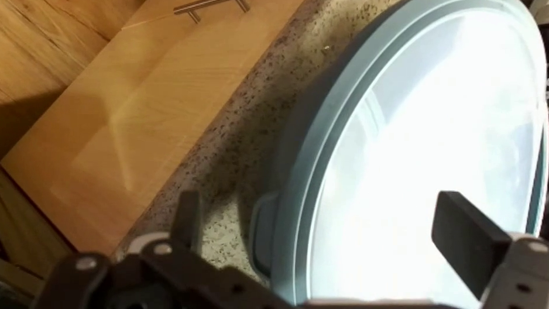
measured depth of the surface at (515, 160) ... 325 mm
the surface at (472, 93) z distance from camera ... 277 mm
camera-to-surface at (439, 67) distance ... 250 mm
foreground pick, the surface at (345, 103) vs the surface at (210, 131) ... The surface at (345, 103)
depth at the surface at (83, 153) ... 613 mm
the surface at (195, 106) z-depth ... 480 mm
